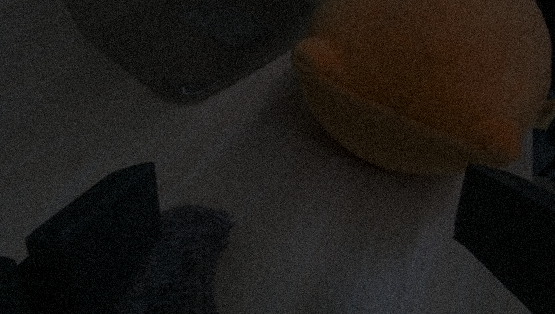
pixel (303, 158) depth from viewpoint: 19.6 centimeters
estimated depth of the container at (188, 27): 16.9 centimeters
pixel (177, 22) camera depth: 16.6 centimeters
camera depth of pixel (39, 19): 24.7 centimeters
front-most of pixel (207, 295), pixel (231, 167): Pixel (207, 295)
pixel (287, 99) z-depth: 22.7 centimeters
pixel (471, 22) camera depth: 13.2 centimeters
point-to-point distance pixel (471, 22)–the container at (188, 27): 13.4 centimeters
